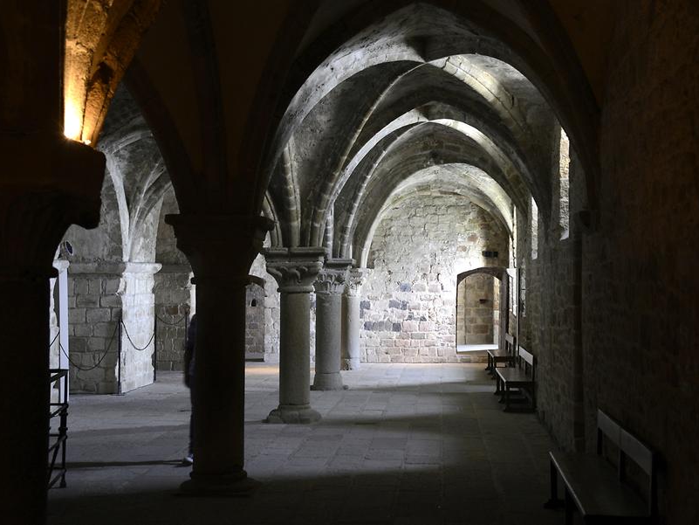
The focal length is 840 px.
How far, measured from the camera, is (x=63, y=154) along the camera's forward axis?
2.94 meters

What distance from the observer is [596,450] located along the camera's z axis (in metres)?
5.62

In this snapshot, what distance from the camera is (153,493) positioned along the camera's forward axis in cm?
586

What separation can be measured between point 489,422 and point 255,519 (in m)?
4.92

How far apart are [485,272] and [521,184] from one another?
710 cm

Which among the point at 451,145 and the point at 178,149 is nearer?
the point at 178,149

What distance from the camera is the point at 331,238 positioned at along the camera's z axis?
12.5 metres

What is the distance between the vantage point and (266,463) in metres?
7.05

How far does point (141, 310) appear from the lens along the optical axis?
43.2ft

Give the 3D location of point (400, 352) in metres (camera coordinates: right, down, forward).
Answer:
(1.15, 2.01, 18.82)

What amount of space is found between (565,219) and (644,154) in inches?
145

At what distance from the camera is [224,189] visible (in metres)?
5.99

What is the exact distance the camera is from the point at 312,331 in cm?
1827

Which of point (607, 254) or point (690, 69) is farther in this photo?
point (607, 254)

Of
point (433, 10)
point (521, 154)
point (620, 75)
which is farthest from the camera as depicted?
point (521, 154)

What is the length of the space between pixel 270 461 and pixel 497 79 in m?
4.84

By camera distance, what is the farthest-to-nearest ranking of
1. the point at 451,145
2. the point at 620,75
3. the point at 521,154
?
the point at 451,145
the point at 521,154
the point at 620,75

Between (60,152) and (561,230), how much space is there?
236 inches

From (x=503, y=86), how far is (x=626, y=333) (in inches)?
197

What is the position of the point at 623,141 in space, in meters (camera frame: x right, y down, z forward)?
(1.62, -0.71, 5.00)

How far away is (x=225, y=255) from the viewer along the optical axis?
587cm

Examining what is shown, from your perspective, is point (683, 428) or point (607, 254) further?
point (607, 254)

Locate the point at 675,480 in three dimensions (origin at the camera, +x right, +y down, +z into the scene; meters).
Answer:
(1.46, 0.97, 3.78)
